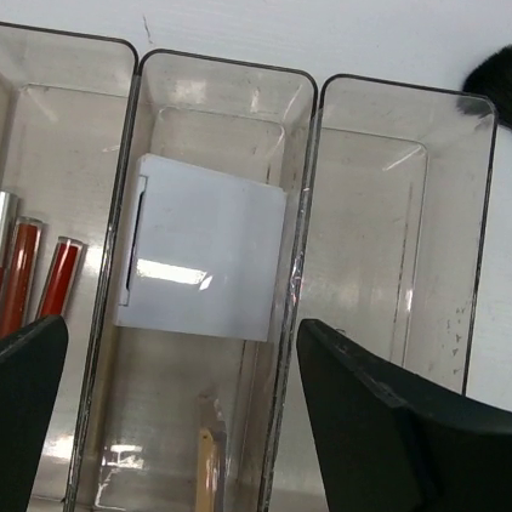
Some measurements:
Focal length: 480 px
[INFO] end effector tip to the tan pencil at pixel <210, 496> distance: 0.078m.
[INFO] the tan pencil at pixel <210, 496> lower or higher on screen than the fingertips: Lower.
